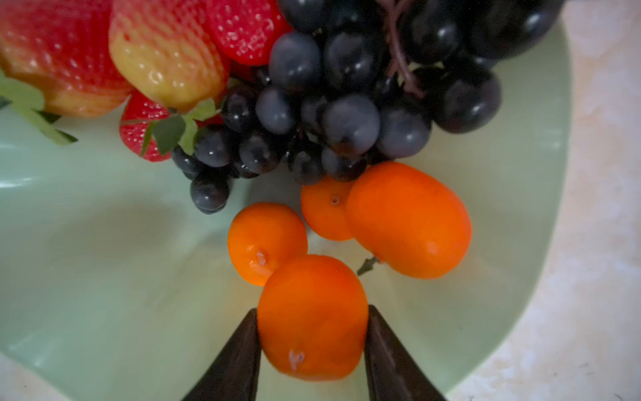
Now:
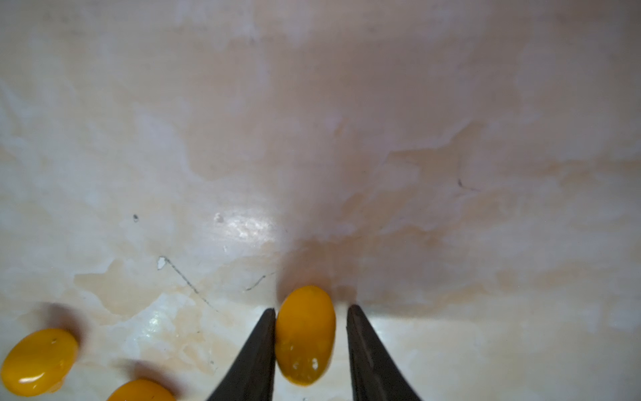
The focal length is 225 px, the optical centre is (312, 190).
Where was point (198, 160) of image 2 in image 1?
out of view
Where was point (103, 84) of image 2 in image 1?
out of view
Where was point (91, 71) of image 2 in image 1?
out of view
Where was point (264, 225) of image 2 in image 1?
out of view
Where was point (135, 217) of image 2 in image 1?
out of view
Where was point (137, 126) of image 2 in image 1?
out of view
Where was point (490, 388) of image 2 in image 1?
out of view
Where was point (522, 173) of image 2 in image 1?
out of view
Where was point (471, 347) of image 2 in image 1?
out of view
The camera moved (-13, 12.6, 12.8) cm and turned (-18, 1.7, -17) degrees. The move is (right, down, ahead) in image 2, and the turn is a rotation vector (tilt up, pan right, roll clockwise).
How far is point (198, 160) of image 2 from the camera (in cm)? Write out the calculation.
Match in image 1: out of view, so can't triangulate
Estimated depth ≈ 8.1 cm
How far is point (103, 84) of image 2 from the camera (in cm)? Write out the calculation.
Match in image 1: out of view, so can't triangulate
Estimated depth ≈ 7.5 cm
